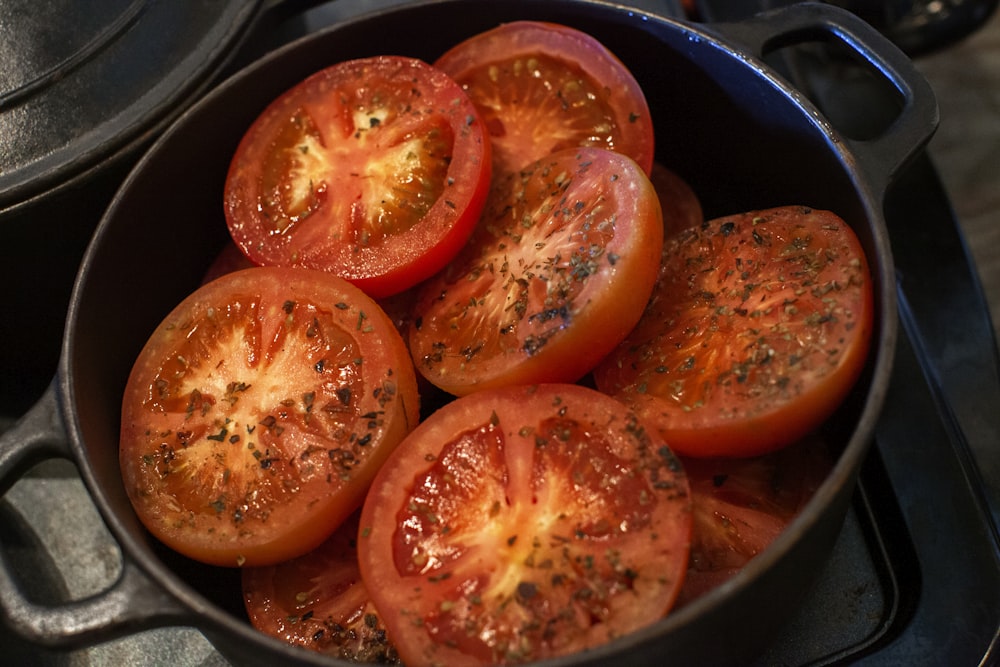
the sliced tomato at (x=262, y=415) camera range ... 31 cm
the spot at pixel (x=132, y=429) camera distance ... 31 cm
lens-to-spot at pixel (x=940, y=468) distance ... 33 cm
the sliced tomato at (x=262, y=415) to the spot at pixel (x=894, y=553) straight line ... 15 cm
